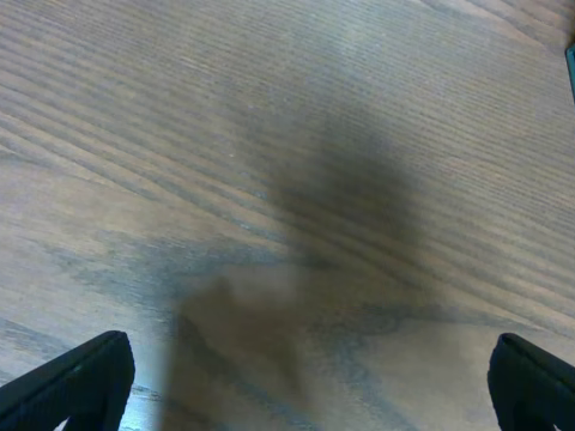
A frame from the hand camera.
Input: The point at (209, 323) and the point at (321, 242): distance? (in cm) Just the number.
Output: 6.4
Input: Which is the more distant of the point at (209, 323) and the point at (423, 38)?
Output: point at (423, 38)
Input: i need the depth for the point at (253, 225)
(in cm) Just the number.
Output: 18.8
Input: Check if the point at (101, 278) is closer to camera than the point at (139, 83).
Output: Yes.
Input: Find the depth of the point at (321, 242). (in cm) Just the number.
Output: 18.9
